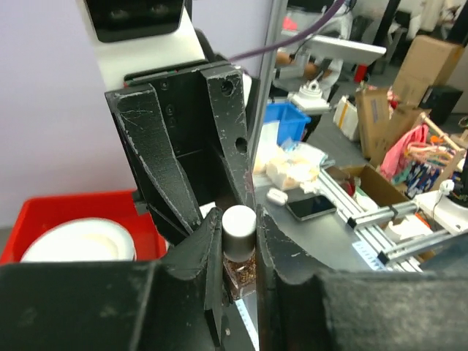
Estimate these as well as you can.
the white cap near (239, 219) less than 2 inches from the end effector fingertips yes
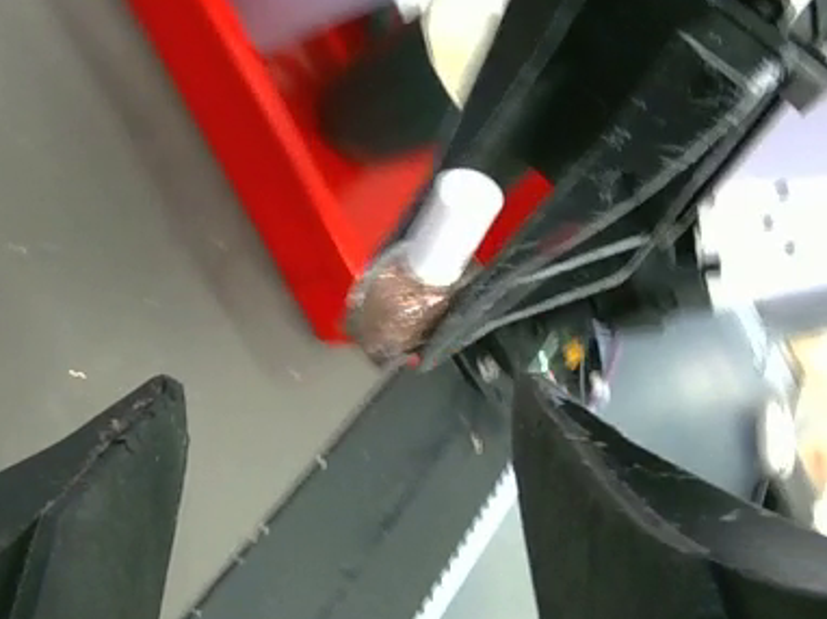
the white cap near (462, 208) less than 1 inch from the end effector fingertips no
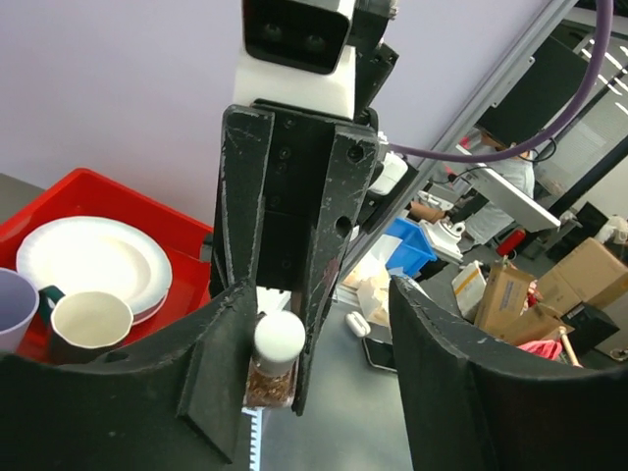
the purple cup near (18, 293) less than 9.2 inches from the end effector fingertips no
